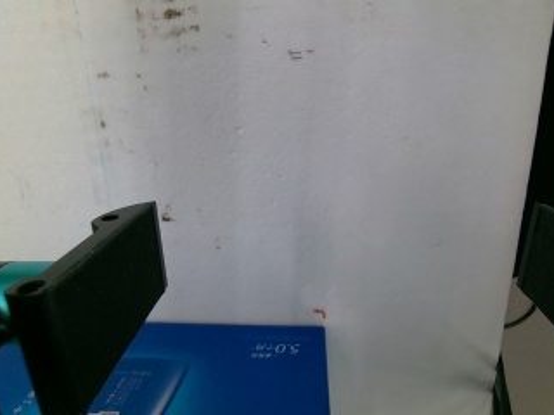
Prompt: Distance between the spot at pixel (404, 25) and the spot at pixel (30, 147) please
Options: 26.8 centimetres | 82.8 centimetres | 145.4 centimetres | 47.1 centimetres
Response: 26.8 centimetres

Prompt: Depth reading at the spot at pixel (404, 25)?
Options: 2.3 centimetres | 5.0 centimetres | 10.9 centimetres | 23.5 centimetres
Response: 23.5 centimetres

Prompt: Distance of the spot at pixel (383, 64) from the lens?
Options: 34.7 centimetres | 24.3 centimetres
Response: 24.3 centimetres

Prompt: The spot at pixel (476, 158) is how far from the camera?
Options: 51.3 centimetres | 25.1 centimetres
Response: 25.1 centimetres

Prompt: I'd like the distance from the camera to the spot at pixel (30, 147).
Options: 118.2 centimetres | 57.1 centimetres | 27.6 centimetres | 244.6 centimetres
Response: 27.6 centimetres

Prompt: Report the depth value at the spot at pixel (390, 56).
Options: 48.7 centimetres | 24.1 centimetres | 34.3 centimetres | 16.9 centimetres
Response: 24.1 centimetres

